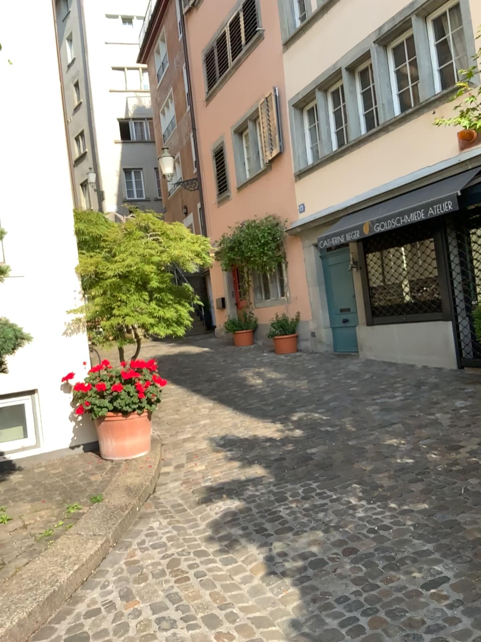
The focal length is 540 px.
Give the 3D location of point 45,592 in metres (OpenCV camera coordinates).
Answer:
(-0.94, 1.31, 2.58)

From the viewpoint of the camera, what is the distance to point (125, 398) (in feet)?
15.4

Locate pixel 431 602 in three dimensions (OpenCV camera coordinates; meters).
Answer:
(0.83, 1.23, 2.34)

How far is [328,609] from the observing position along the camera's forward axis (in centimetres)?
239

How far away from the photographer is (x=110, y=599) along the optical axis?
262cm

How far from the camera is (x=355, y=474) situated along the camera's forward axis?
395 cm

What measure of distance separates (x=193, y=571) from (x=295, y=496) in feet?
3.47

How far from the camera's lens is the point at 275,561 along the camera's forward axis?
284 cm

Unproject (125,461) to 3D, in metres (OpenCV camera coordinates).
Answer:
(-1.03, 1.26, 4.78)

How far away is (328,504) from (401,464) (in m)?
0.84

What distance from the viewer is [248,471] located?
4.26 m

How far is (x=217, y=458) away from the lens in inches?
183

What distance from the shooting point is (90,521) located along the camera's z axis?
11.2ft

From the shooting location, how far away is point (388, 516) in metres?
3.21

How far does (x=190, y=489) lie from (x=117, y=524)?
71cm
